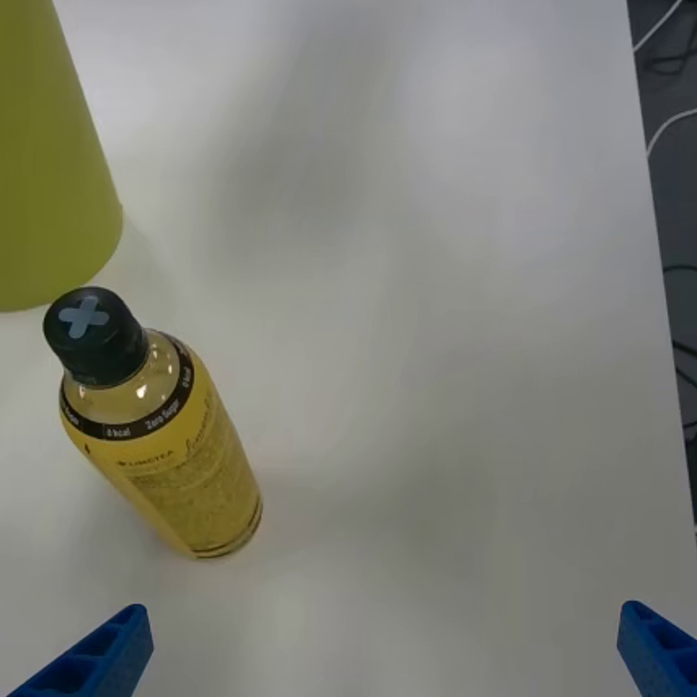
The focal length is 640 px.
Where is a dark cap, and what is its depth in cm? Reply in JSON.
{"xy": [97, 335], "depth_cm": 22.2}
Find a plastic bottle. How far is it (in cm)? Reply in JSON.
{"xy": [154, 420], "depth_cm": 25.3}
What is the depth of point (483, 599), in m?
0.387
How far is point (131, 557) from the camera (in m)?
0.395
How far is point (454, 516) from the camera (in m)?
0.411
